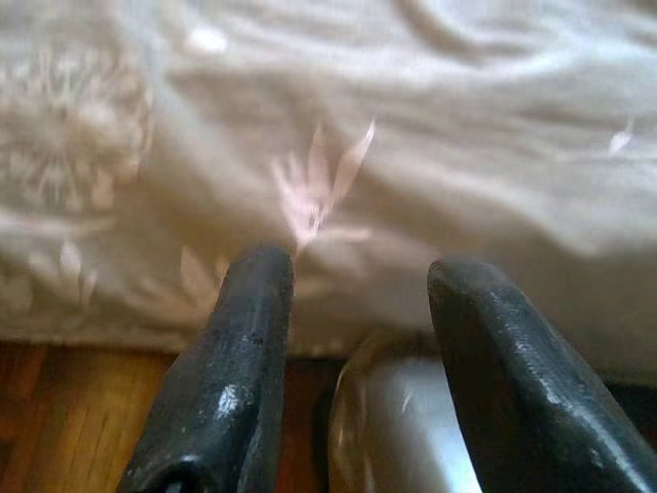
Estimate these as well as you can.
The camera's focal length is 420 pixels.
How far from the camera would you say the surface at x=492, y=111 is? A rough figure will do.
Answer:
0.21m.
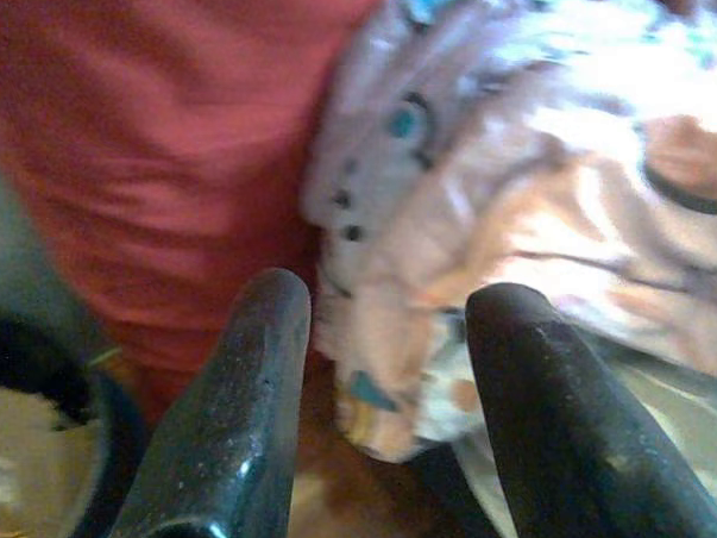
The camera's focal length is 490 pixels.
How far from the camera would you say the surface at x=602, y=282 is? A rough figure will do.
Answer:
0.32m.
